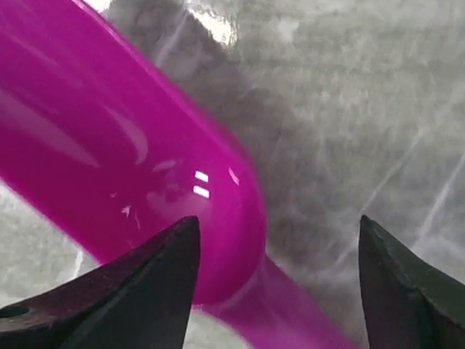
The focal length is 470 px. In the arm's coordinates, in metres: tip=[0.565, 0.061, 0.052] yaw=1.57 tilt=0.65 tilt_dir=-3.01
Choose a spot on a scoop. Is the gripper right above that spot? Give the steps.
Scoop: pixel (86, 130)
Where the gripper would land: (277, 228)
Offset right in the picture ≈ -0.056 m
Offset up in the picture ≈ 0.031 m
Picture right, in the arm's axes = (cos(yaw), sin(yaw)) = (cos(1.57), sin(1.57)) = (0.001, 1.000)
Picture up, in the arm's axes = (-sin(yaw), cos(yaw)) = (-1.000, 0.001)
Move = offset right × picture right + offset up × picture up = -0.056 × (0.001, 1.000) + 0.031 × (-1.000, 0.001) = (-0.031, -0.056) m
Goal = tip + move = (0.565, 0.061) + (-0.031, -0.056) = (0.534, 0.005) m
Length of the move = √((-0.031)² + (-0.056)²) = 0.064 m
Lined up (within 0.02 m)? 0.064 ≥ 0.02, so no
